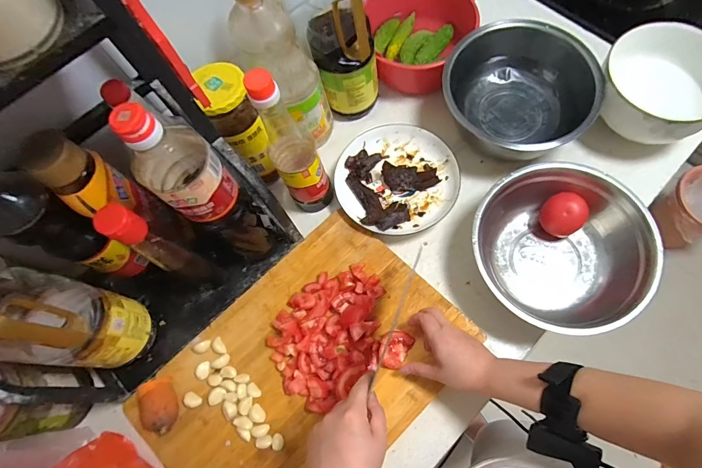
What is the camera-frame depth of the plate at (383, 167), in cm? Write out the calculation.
Edge pixels: (332, 180), (460, 180)
Real span parallel to the image plane ≈ 21.4 cm
Span in the image = 460 − 332 = 128 px
Focal length ≈ 350 px
Depth = focal length × real span / span in the image = 350 × 21.4 / 128 = 58.5 cm
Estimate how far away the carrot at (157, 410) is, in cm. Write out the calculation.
Edge pixels: (158, 378), (158, 435)
Real span parallel to the image plane ≈ 7.9 cm
Span in the image = 435 − 378 = 57 px
Depth = focal length × real span / span in the image = 350 × 7.9 / 57 = 48.5 cm
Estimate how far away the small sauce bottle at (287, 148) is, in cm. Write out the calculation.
Edge pixels: (248, 70), (324, 208)
Real span parallel to the image plane ≈ 21.5 cm
Span in the image = √((324 − 248)² + (208 − 70)²) = 158 px
Depth = focal length × real span / span in the image = 350 × 21.5 / 158 = 47.6 cm
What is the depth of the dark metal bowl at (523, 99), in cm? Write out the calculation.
Edge pixels: (442, 87), (605, 87)
Real span parallel to the image plane ≈ 27.4 cm
Span in the image = 605 − 442 = 163 px
Depth = focal length × real span / span in the image = 350 × 27.4 / 163 = 58.8 cm
